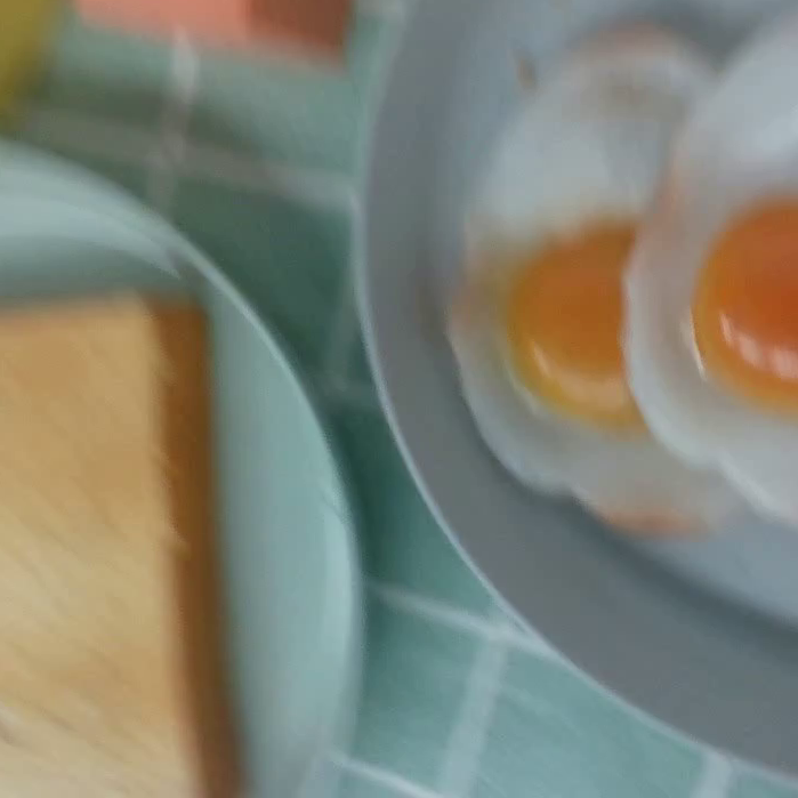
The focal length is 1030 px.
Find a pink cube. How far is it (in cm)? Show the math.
Location: (242, 11)
Edges: (87, 18), (349, 18)
Size in the image = 349 - 87 = 262 px
True size ≈ 4.9 cm
Depth = focal length · true size / size in the image = 1030 · 4.9 / 262 = 19.3 cm
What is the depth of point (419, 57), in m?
0.189
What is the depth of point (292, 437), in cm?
21.8
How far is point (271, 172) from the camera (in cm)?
22.3
